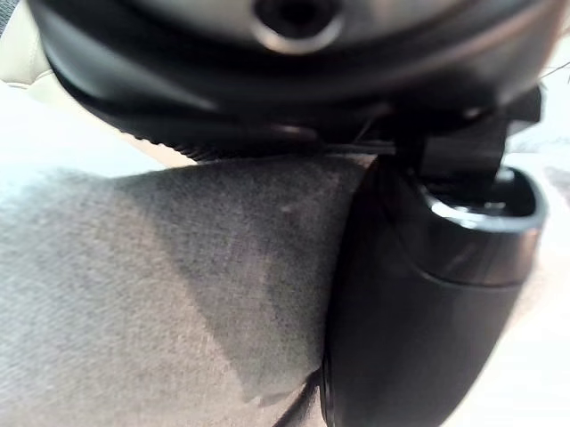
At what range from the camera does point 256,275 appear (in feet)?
0.21

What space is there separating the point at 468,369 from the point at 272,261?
0.05 metres

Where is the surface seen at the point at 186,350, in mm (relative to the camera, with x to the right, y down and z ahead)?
(-25, 28, 61)

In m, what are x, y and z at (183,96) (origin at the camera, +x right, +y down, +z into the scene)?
(-0.020, -0.023, 0.047)

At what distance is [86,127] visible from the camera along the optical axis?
0.229 ft

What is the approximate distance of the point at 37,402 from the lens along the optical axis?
50 mm

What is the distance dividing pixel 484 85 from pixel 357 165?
2.9cm

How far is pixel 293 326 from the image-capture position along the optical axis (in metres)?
0.07

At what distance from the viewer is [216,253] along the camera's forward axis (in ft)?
0.20

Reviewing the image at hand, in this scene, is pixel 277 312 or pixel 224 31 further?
pixel 277 312

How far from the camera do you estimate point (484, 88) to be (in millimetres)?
43

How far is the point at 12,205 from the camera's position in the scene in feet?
0.17

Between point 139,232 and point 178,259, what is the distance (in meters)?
0.01

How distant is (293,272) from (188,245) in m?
0.03

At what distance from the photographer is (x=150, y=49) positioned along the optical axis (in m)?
0.04

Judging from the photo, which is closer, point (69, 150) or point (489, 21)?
point (489, 21)

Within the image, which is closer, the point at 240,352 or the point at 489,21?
the point at 489,21

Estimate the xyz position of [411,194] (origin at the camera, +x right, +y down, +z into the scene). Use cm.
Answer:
(2.1, -0.6, 4.9)

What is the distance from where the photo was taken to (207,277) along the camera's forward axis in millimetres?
62

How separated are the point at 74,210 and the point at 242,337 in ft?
0.15
